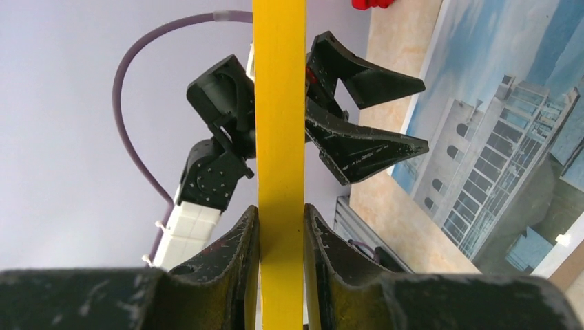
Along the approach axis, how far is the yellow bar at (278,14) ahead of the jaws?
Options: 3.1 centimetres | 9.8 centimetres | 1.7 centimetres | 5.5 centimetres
3.1 centimetres
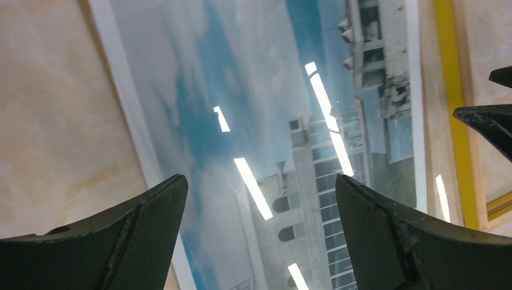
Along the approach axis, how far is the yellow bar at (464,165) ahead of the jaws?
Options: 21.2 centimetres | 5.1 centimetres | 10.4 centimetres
10.4 centimetres
